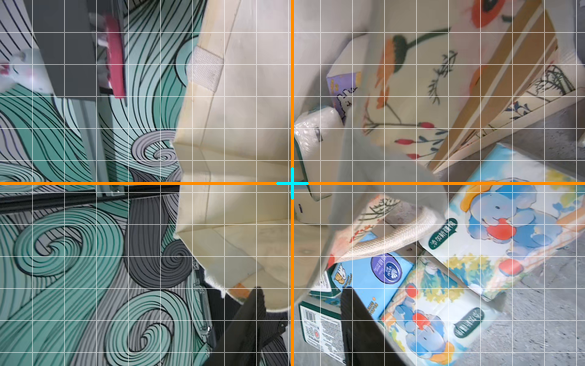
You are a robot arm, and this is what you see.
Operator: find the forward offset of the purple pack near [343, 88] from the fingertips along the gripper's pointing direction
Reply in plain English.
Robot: Measured along the approach axis, the fingertips are short of the purple pack near [343, 88] by 6.9 in.
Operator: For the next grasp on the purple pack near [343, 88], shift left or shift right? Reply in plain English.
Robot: Relative to the gripper, the purple pack near [343, 88] is on the right.
